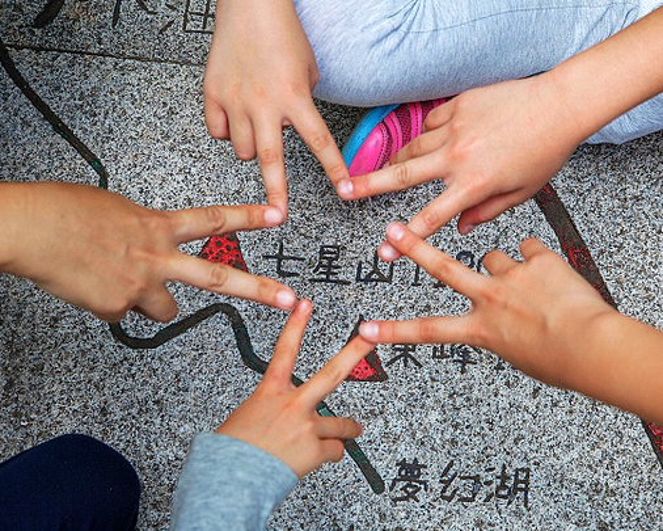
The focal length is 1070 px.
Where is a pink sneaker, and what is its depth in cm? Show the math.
Position in the image: (384, 134)
Endpoints: (346, 164), (448, 98)
Size in the image = sqrt((448 - 346)^2 + (164 - 98)^2) = 121 px
Physical size: about 8.6 cm
Distance from the camera = focal length * physical size / size in the image = 1070 * 8.6 / 121 = 76.0 cm
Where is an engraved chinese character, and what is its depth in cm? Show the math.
Position in the image: (409, 481)
Endpoints: (402, 500), (416, 458)
Size in the image = sqrt((416 - 402)^2 + (500 - 458)^2) = 44 px
Physical size: about 3.1 cm
Distance from the camera = focal length * physical size / size in the image = 1070 * 3.1 / 44 = 75.4 cm
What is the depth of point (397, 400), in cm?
76.0
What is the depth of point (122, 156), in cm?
79.2
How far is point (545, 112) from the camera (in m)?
0.644
